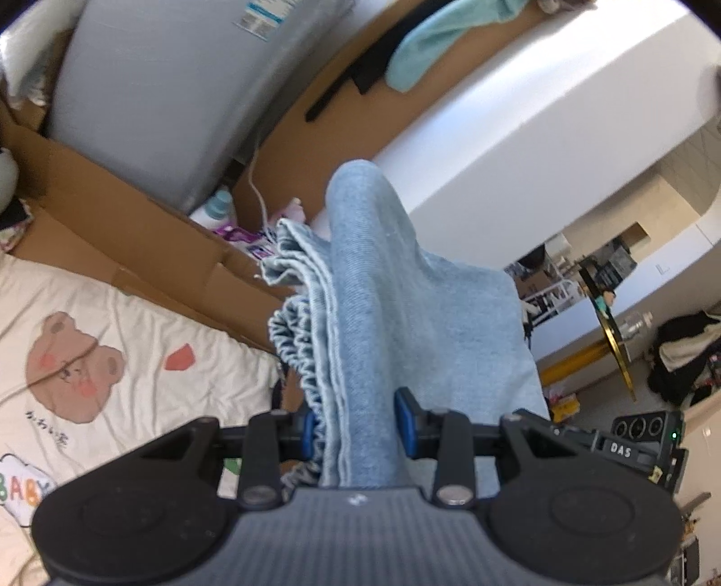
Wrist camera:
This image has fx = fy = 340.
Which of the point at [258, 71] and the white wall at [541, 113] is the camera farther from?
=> The point at [258, 71]
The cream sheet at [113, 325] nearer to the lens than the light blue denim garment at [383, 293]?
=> No
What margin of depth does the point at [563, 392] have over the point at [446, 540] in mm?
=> 2060 millimeters
